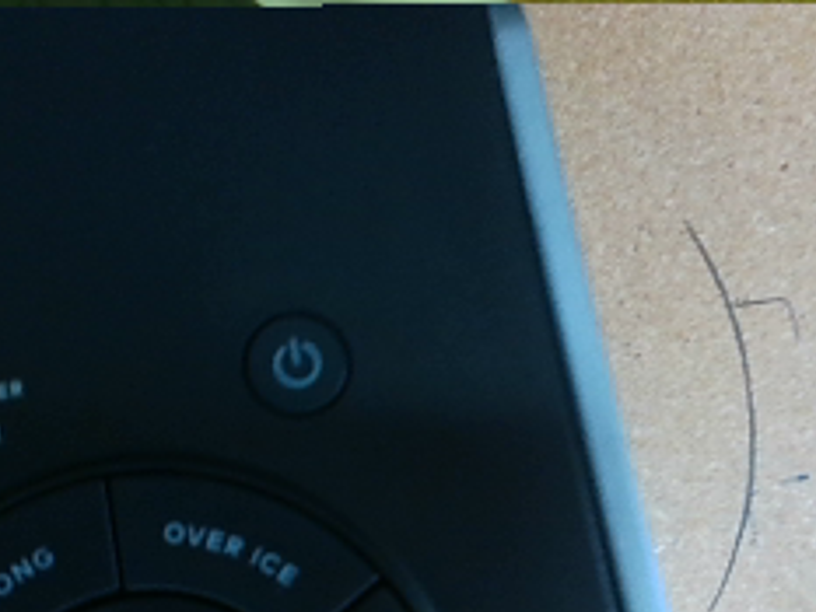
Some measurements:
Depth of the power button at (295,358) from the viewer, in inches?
5 inches
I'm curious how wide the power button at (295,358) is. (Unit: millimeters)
12 millimeters
